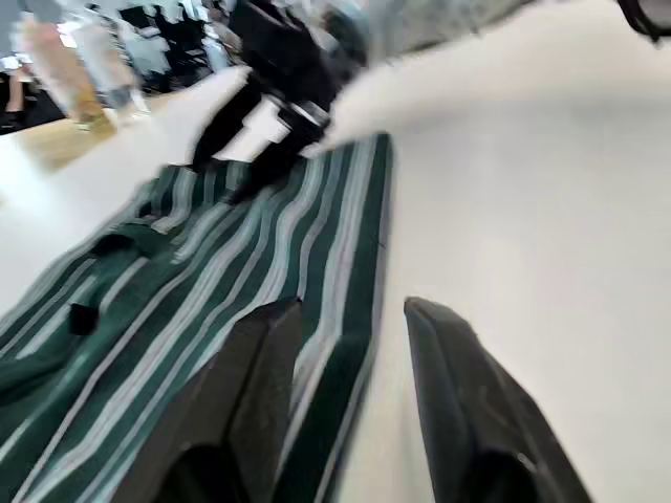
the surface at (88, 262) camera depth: 237 millimetres
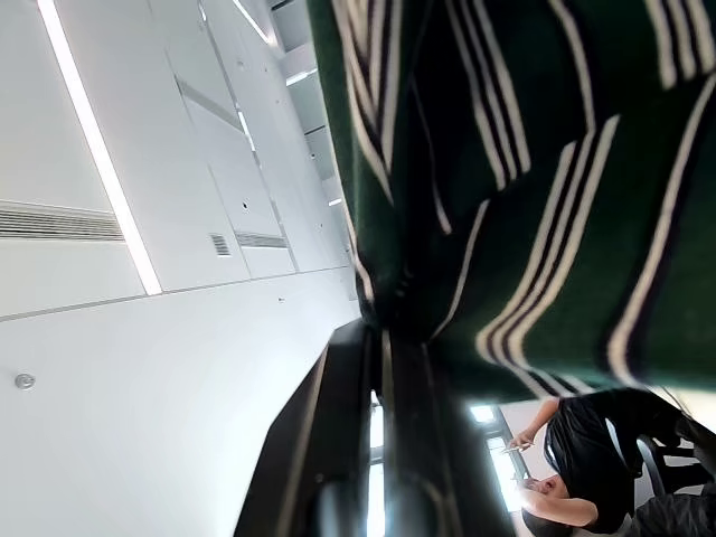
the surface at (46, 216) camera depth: 1344 millimetres
